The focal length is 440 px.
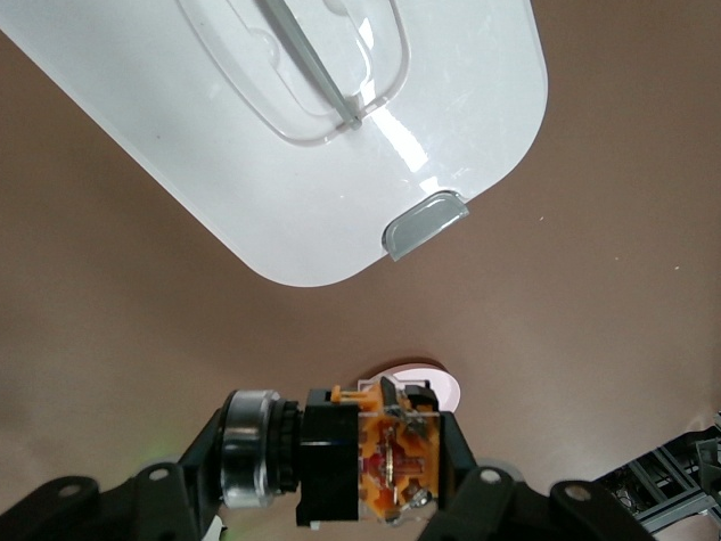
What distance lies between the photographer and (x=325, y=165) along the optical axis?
0.904 ft

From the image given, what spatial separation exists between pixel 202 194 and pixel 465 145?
6.68 inches

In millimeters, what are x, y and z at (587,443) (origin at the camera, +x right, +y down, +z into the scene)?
(488, 373, 936)

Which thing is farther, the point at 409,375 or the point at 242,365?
the point at 409,375

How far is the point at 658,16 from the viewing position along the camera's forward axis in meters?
0.43

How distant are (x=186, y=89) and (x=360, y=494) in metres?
0.21

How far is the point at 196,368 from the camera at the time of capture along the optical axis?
54.6cm

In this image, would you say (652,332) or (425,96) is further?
(652,332)

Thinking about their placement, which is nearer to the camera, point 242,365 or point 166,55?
point 166,55

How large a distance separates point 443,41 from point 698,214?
22.00 inches

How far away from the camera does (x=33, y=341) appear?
468mm

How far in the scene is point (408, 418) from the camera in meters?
0.13

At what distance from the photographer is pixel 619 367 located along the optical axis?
2.587 ft

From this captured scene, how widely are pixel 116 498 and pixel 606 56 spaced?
0.53 meters

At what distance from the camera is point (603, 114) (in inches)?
18.89

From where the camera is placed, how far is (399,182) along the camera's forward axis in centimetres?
29.4

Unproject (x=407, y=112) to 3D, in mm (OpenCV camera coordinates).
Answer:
(28, -96, 269)

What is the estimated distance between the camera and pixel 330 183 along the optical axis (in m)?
0.28

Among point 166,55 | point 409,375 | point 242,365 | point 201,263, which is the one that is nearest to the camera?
point 166,55

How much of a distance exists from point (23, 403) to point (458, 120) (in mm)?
571

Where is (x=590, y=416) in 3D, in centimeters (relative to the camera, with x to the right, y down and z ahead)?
(45.9, 29.1, 86.8)

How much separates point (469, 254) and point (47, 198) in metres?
0.45

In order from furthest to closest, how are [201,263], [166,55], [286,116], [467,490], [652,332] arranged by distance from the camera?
1. [652,332]
2. [201,263]
3. [286,116]
4. [166,55]
5. [467,490]
